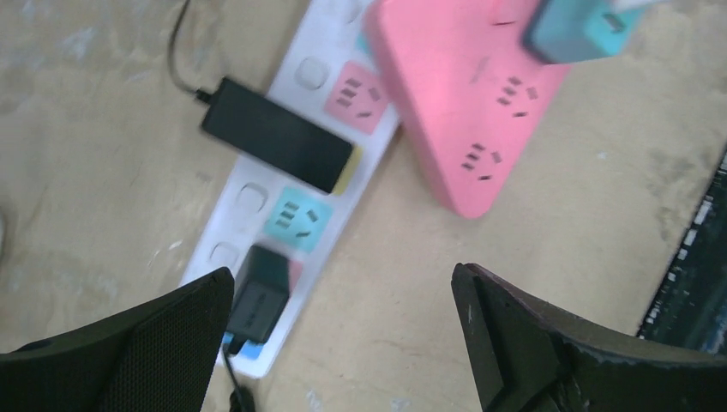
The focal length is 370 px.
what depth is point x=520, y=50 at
Approximately 20.0 cm
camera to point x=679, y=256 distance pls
Approximately 29.9 cm
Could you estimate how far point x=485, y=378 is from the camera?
Approximately 11.6 cm
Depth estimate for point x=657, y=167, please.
Approximately 28.3 cm
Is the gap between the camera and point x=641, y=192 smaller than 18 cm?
No
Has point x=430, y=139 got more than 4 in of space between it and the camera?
Yes
